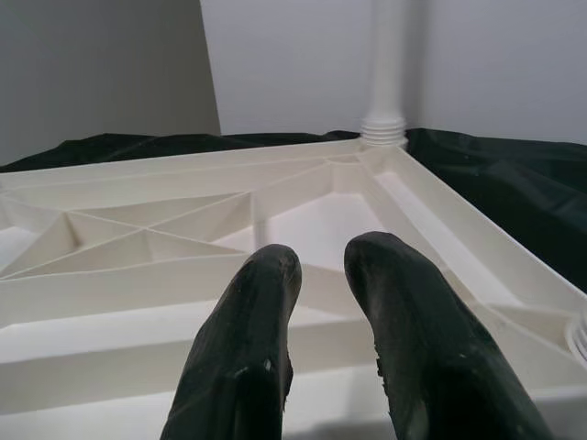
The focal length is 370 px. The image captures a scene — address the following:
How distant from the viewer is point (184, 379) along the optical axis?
0.204 feet

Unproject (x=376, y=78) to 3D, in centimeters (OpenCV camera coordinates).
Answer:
(9.4, -15.4, 41.5)

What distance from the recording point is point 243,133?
0.553 metres

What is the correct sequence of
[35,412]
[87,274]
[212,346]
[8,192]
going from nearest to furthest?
[212,346] < [35,412] < [87,274] < [8,192]

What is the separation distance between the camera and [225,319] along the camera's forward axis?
67 millimetres

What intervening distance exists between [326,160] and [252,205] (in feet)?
0.368

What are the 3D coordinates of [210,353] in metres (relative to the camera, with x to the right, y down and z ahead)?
(-0.014, 0.024, 0.063)

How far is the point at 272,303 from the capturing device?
0.069m

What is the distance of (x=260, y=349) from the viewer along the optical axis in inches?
2.40

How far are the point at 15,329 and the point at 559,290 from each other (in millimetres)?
297

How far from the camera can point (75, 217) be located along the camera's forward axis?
1.016ft

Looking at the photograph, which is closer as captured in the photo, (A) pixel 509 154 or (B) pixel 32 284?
(B) pixel 32 284

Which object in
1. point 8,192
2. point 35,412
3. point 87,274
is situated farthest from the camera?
point 8,192

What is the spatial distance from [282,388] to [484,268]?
0.685 ft

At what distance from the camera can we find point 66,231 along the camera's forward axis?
11.85 inches

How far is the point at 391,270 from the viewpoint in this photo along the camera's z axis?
77 mm

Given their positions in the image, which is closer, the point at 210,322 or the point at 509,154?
the point at 210,322

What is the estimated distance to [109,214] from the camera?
333 millimetres

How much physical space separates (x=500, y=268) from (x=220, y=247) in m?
0.174

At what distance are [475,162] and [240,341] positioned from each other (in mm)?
423

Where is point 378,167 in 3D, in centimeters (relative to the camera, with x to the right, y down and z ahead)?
(9.3, -5.3, 40.4)

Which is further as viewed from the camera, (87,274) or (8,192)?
(8,192)

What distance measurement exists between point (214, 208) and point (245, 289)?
0.769ft
